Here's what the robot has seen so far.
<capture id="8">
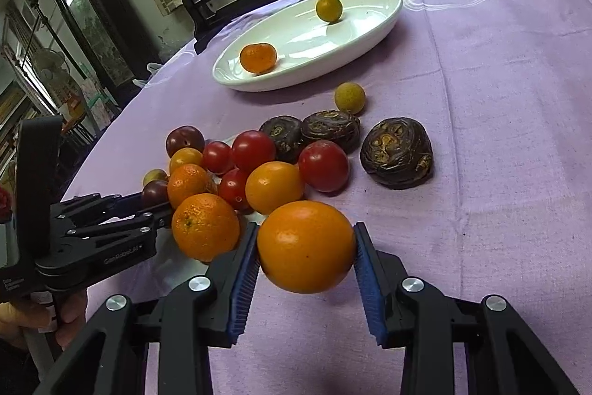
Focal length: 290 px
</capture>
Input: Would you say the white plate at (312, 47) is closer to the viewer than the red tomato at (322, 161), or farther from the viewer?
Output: farther
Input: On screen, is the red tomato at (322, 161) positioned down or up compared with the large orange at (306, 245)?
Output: up
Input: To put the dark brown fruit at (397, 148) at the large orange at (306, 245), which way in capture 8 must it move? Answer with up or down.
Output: down
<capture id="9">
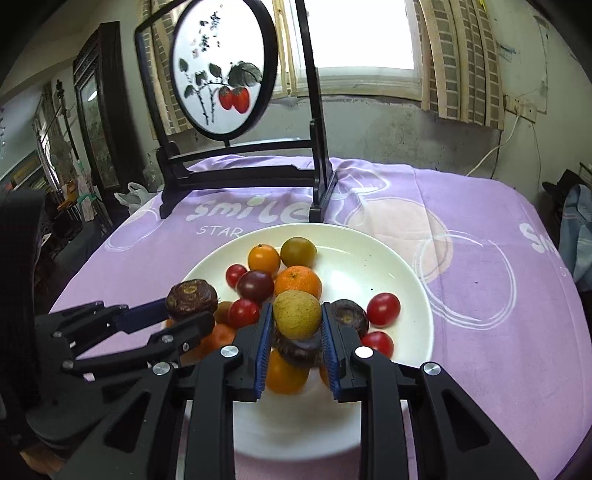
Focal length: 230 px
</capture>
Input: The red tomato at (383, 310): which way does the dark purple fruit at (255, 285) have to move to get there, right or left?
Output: right
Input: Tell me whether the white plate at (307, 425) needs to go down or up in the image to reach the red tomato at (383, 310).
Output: up
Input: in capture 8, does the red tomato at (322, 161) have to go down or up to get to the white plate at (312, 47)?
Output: up
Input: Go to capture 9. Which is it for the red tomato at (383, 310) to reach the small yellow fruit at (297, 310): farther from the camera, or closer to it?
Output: closer
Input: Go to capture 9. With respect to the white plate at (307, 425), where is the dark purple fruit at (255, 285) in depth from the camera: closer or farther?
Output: farther
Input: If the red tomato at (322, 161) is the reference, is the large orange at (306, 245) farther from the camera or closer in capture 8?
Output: closer
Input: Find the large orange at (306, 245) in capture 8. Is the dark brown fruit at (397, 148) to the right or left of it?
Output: right
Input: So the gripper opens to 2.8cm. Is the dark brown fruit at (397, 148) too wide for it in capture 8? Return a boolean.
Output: true
